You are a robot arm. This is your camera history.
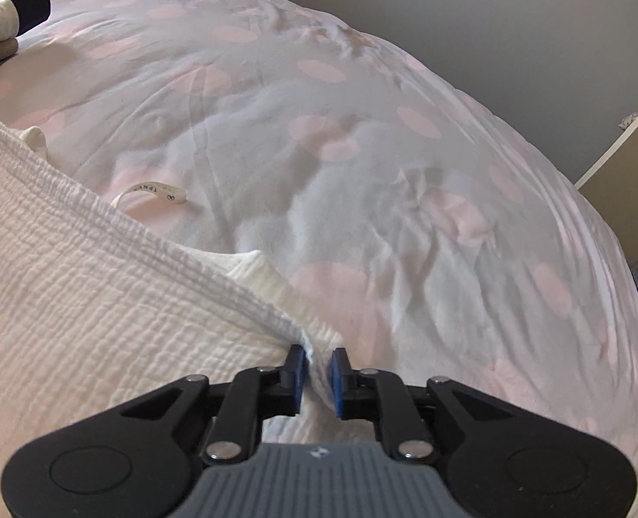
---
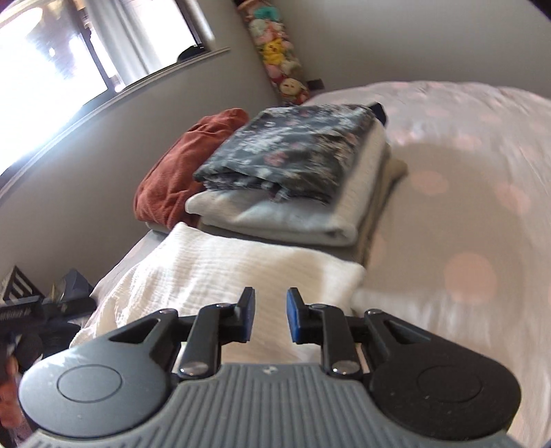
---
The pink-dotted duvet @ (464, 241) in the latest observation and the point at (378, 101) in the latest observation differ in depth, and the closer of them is the pink-dotted duvet @ (464, 241) in the latest observation.
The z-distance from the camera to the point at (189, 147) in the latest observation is 48.4 cm.
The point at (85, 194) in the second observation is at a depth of 105.6 cm.
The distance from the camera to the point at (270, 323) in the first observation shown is 14.4 cm.
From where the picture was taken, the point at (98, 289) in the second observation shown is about 51.7 cm away.
